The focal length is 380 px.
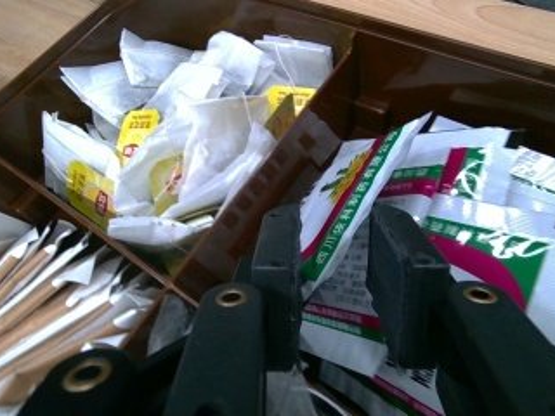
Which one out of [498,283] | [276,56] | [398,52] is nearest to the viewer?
[498,283]

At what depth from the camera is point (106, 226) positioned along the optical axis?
17.2cm

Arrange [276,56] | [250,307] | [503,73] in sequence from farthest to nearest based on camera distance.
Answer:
[276,56] → [503,73] → [250,307]

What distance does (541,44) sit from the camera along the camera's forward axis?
0.662 feet

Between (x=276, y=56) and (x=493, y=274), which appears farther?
(x=276, y=56)

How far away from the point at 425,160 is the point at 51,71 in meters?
0.18

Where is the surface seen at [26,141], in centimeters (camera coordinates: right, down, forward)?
(-12.0, -3.2, 18.7)

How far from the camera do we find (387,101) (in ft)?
0.57

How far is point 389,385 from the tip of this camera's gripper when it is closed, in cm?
5.2

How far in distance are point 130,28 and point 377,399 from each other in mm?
208

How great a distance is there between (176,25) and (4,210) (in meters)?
0.13

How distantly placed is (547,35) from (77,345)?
272 millimetres

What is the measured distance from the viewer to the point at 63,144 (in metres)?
0.18

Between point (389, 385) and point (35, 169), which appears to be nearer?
point (389, 385)

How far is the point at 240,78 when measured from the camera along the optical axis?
178 mm

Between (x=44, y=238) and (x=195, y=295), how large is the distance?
8.4cm

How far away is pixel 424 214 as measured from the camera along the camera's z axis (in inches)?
4.91

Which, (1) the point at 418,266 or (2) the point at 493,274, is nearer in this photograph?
(1) the point at 418,266

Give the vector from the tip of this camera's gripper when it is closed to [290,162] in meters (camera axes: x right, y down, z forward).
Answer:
(-0.011, -0.027, 0.043)

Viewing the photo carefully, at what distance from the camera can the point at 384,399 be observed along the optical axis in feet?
0.39

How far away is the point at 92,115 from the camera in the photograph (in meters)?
0.20

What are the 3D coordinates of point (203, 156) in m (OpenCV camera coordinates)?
(-0.029, -0.020, 0.152)

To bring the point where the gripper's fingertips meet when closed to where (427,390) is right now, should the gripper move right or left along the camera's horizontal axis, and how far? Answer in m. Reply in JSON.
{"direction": "right", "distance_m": 0.028}

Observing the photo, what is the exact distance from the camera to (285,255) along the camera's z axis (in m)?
0.08

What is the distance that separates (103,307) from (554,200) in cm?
15.7

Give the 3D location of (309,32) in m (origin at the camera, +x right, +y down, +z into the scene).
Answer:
(0.015, -0.080, 0.171)

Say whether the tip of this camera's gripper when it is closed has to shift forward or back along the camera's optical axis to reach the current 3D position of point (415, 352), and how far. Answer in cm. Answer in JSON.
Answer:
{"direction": "back", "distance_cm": 3.7}
